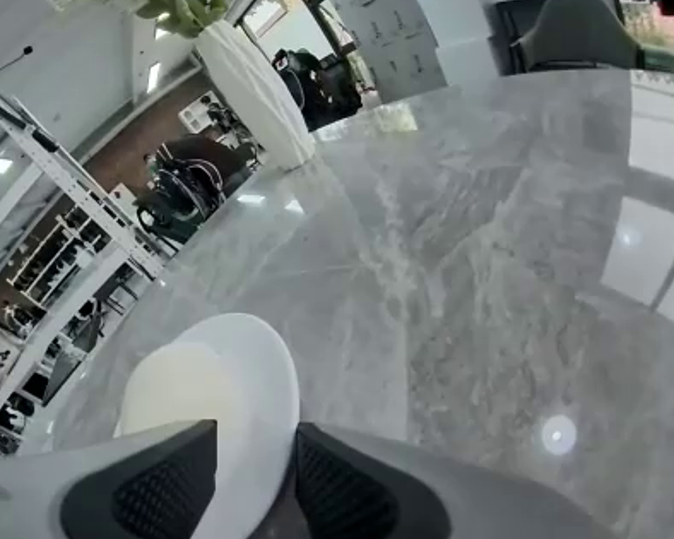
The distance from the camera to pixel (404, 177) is 0.216 m.
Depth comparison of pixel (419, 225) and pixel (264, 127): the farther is pixel (264, 127).
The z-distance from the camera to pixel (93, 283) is 0.677 m.
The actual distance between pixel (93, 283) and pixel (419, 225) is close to 1.070 m.
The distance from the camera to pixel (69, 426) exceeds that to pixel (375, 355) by 0.037 m.
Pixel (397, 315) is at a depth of 0.130 m.
